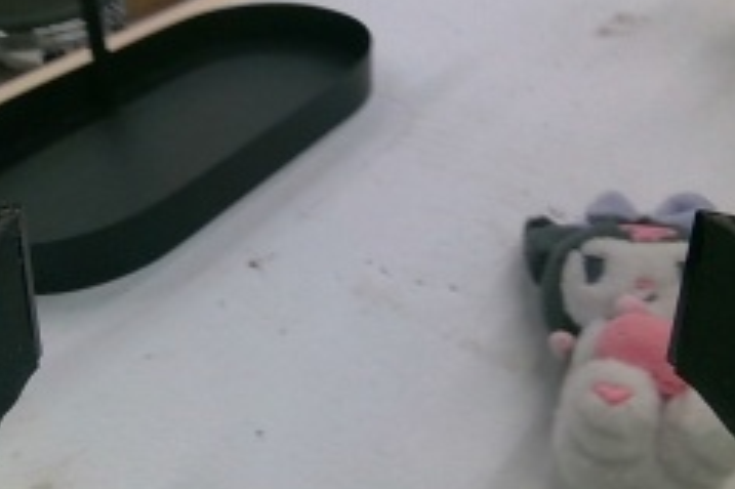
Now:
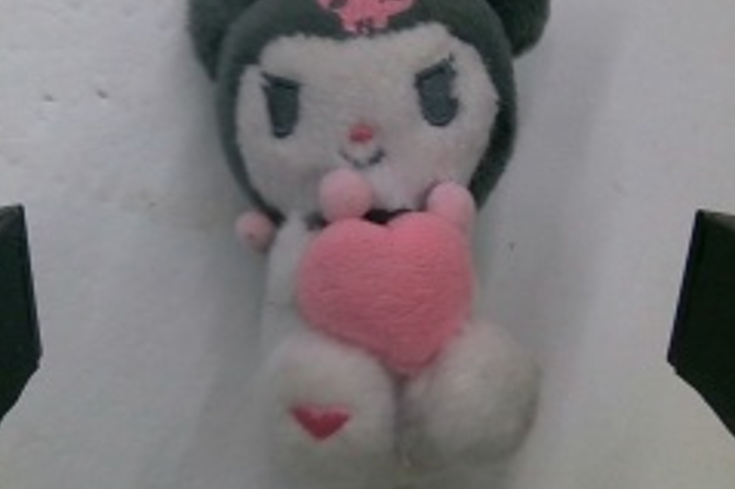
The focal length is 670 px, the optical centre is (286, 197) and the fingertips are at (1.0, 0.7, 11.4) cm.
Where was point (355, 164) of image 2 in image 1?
[637, 298]
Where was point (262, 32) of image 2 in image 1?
[583, 236]
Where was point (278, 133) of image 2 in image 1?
[589, 281]
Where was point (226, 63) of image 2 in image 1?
[550, 265]
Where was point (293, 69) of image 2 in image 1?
[602, 250]
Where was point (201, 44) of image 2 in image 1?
[532, 259]
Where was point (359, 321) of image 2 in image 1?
[640, 351]
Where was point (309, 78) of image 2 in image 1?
[612, 255]
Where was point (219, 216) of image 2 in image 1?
[522, 365]
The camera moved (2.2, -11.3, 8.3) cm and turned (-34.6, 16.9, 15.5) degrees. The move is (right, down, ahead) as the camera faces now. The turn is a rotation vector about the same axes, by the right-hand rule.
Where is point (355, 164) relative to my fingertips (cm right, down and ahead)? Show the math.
Match in image 1: (637, 298)
Lens distortion: small
Corrected for the turn = (637, 298) rotated by (34.6, -16.9, -15.5) degrees = (396, -195)
Parallax in y = -195 - 164 = -359 px
Pixels from centre = -195 - 197 = -392 px
Depth = (focal length * move down - pixels from centre * move ahead) / parallax = (670 * (-11.3) - (-392) * 8.3) / (-359) = (-7571 - (-3253.6)) / (-359) = -4317.4 / (-359) = 12.0 cm
Right of the camera = (x - centre x) * depth / focal length = (355 - 286) * 12.0 / 670 = 1.2 cm
Down from the camera = (y - centre y) * depth / focal length = (164 - 197) * 12.0 / 670 = -0.6 cm
From the fingertips = (right, down, depth) - fingertips = (1.2, -0.6, 12.0) - (1.0, 0.7, 11.4) = (0.2, -1.3, 0.6) cm
Would closing now pinch that exact spot? maybe
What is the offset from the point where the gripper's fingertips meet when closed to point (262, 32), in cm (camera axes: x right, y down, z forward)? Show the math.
Match in image 1: (583, 236)
Lens distortion: small
Corrected for the turn = (583, 236) rotated by (34.6, -16.9, -15.5) degrees = (338, -260)
Parallax in y = -260 - 32 = -292 px
Pixels from centre = -260 - 197 = -457 px
Depth = (focal length * move down - pixels from centre * move ahead) / parallax = (670 * (-11.3) - (-457) * 8.3) / (-292) = (-7571 - (-3793.1)) / (-292) = -3777.9 / (-292) = 12.9 cm
Right of the camera = (x - centre x) * depth / focal length = (262 - 286) * 12.9 / 670 = -0.5 cm
Down from the camera = (y - centre y) * depth / focal length = (32 - 197) * 12.9 / 670 = -3.2 cm
From the fingertips = (right, down, depth) - fingertips = (-0.5, -3.2, 12.9) - (1.0, 0.7, 11.4) = (-1.5, -3.9, 1.5) cm
Would closing now pinch that exact spot? no
